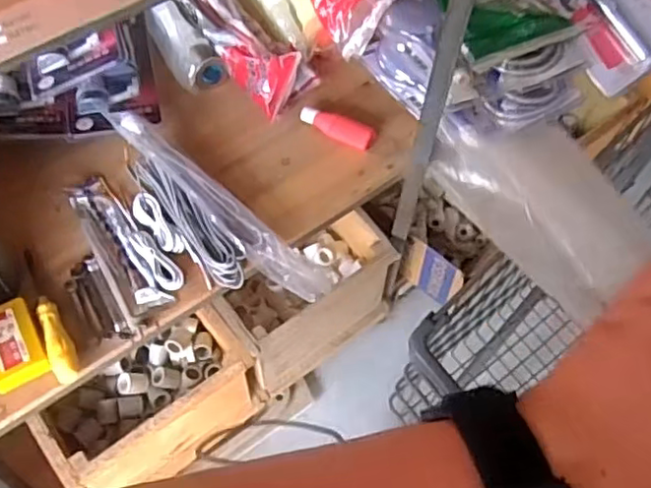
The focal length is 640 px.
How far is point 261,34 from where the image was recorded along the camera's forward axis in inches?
39.89

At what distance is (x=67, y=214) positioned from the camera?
886mm

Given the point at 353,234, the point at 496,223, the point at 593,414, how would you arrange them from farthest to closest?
the point at 353,234, the point at 496,223, the point at 593,414

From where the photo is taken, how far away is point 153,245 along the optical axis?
2.739ft

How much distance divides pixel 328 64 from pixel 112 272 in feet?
1.562

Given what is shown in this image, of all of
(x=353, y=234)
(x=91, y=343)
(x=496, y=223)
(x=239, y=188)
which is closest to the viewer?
(x=496, y=223)

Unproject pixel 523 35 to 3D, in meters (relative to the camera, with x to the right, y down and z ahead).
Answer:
(0.277, -0.292, 0.892)

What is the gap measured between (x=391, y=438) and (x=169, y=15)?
92.0cm

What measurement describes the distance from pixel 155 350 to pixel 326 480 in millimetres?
928

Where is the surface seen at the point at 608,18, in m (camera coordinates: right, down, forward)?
(0.451, -0.361, 1.018)

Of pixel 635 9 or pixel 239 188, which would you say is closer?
pixel 239 188

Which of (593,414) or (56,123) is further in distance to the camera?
(56,123)

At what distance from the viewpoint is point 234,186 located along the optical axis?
92.1cm

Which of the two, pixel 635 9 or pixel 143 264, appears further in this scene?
pixel 635 9

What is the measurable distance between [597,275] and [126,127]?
2.491 ft

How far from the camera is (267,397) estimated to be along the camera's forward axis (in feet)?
3.973

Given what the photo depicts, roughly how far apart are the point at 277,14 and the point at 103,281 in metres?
0.528

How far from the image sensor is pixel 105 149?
978mm

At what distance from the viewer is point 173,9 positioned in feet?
3.287

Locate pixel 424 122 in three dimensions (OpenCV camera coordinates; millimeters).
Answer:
(131, -161, 846)

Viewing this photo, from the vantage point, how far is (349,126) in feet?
3.099

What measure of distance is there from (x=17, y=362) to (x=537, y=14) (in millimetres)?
826

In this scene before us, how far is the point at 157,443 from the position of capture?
3.458ft
